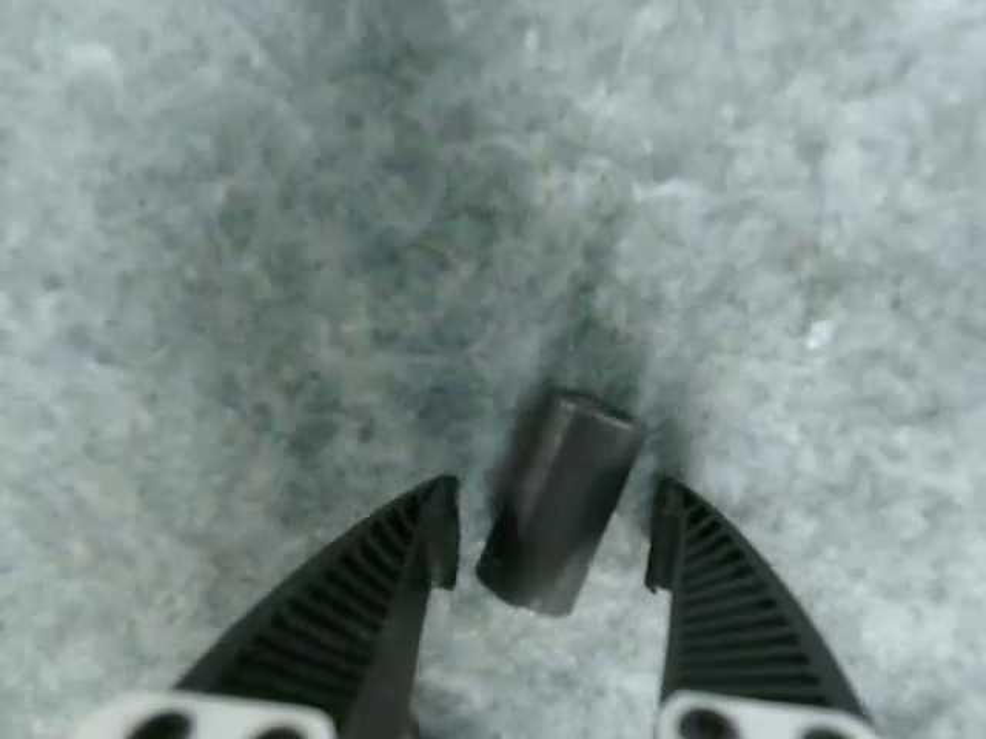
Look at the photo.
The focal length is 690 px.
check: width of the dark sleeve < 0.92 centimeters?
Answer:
nope
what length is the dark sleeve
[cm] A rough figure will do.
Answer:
~4 centimeters
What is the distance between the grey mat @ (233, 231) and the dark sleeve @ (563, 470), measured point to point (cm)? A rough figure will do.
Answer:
~8 centimeters
